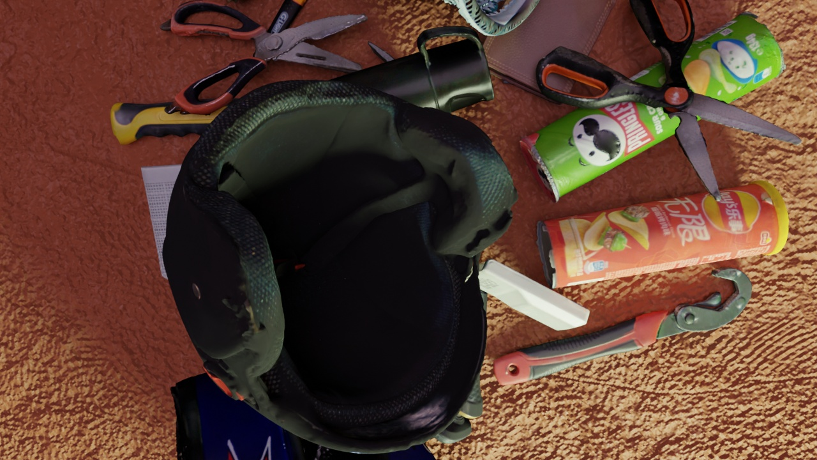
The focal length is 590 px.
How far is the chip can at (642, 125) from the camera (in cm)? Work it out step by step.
Edge pixels: (537, 171), (773, 37)
Actual size across the view ≈ 25.9 cm
Size in pixels = √((773 − 537)² + (171 − 37)²) = 271 px
Distance = focal length × actual size / size in pixels = 590 × 25.9 / 271 = 56.4 cm
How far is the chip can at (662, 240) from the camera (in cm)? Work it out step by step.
Edge pixels: (541, 259), (787, 213)
Actual size across the view ≈ 24.3 cm
Size in pixels = √((787 − 541)² + (259 − 213)²) = 250 px
Distance = focal length × actual size / size in pixels = 590 × 24.3 / 250 = 57.3 cm
